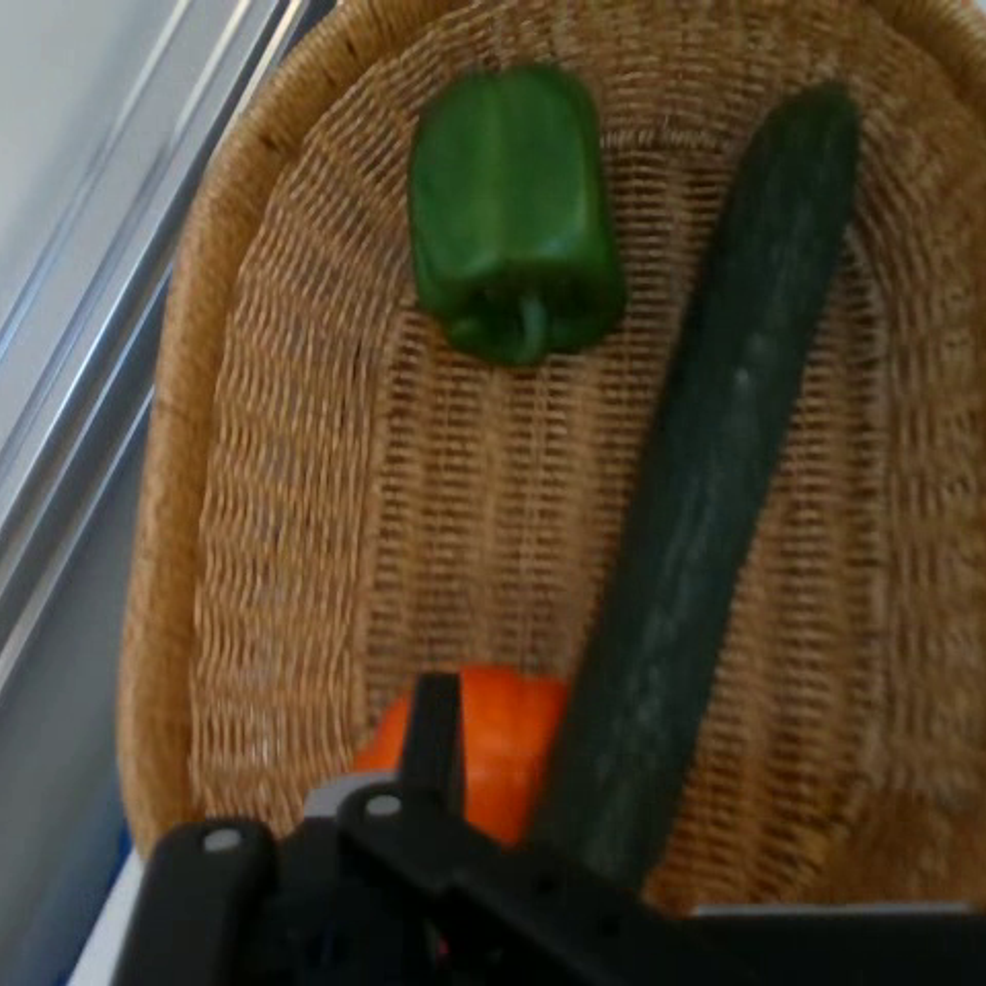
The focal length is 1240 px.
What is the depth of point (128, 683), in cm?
36.6
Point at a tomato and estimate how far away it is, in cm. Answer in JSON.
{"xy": [498, 740], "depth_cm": 34.1}
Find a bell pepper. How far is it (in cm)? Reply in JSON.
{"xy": [512, 210], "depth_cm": 37.3}
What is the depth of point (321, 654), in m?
0.412
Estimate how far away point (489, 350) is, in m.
0.411
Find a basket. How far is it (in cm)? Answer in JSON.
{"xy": [276, 535], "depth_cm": 41.5}
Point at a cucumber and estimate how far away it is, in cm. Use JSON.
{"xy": [717, 473], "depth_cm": 34.6}
